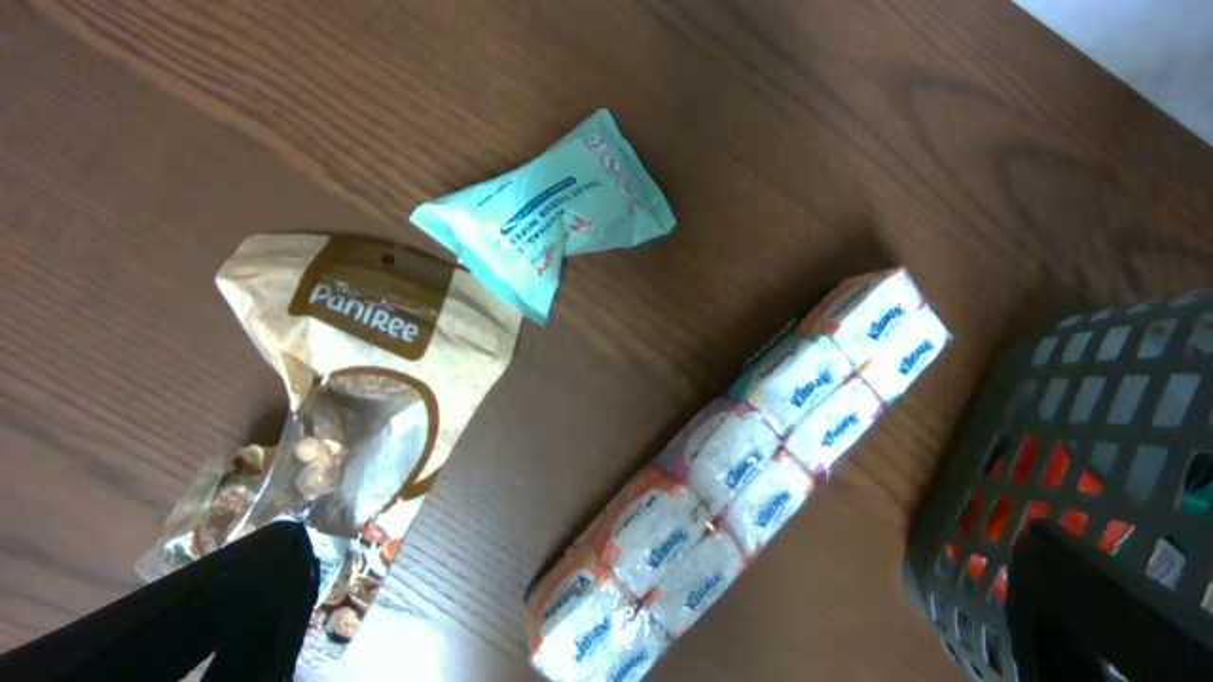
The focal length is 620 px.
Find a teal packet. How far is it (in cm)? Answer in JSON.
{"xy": [575, 205], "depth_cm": 32.6}
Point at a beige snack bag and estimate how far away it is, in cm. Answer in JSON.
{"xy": [381, 332], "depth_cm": 31.0}
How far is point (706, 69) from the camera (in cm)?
38.6
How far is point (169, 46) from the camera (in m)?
0.339
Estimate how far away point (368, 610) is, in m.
0.343
